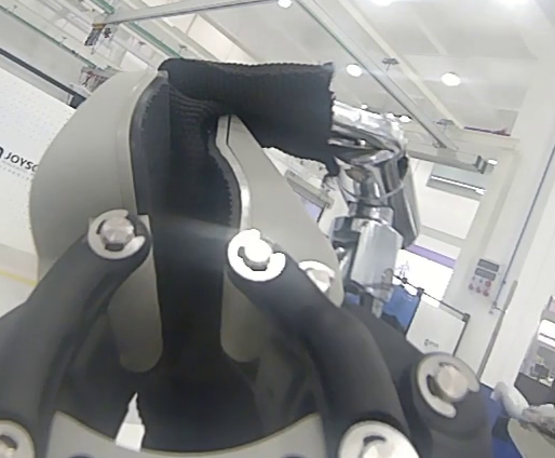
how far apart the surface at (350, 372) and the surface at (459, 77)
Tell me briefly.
It's about 6.51 m.

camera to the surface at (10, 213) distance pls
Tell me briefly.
2.95 m or so.

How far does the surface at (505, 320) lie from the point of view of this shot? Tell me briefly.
The surface at (505, 320) sits about 5.05 m away.

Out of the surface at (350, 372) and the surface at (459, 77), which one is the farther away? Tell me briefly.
The surface at (459, 77), it's more distant.

